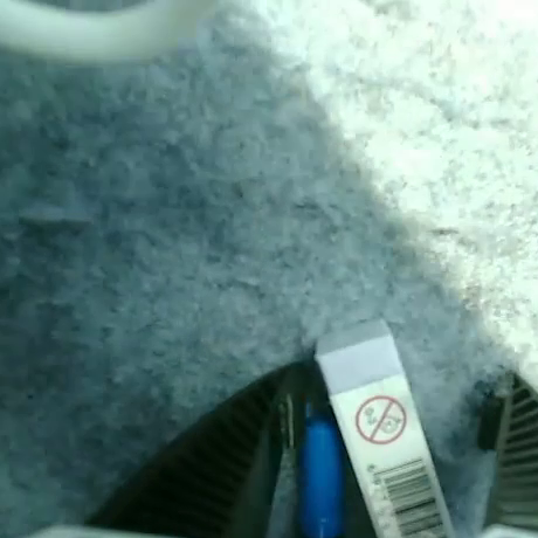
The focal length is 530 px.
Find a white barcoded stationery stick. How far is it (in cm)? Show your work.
Position in the image: (372, 404)
Edges: (351, 463), (425, 438)
Size in the image = √((425 - 351)² + (463 - 438)²) = 78 px
True size ≈ 1.5 cm
Depth = focal length × true size / size in the image = 530 × 1.5 / 78 = 10.2 cm
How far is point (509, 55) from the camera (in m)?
0.107
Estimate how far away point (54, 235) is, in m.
0.110
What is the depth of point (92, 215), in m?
0.109
